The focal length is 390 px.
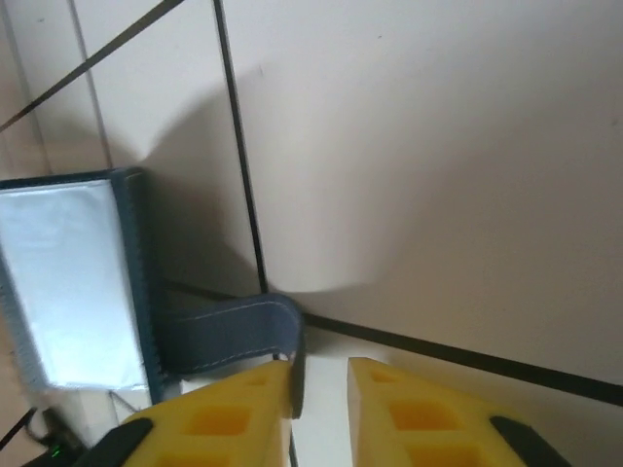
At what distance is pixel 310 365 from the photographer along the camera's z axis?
120 millimetres

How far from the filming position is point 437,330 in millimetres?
87

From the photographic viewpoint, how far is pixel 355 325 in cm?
10.3

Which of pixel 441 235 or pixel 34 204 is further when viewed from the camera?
pixel 34 204

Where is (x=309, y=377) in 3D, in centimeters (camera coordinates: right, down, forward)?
(-0.1, 4.4, 12.1)

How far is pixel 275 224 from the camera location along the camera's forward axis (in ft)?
0.374

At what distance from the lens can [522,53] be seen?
63 millimetres

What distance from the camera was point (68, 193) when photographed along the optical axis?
14.5 cm

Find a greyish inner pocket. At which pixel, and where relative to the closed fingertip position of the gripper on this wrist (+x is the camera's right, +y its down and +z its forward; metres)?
[68, 282], offset (-0.104, -0.016, 0.067)

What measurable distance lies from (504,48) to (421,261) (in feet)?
0.142

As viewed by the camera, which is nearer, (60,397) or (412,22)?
(412,22)

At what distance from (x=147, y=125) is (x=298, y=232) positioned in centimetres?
8.4

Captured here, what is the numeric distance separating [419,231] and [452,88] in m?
0.029

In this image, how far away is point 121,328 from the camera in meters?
0.158

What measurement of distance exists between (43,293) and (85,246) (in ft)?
0.125

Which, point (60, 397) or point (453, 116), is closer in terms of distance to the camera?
point (453, 116)

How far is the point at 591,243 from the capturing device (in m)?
0.063

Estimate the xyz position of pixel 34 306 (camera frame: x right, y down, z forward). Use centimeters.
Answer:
(-12.4, 3.1, 17.1)
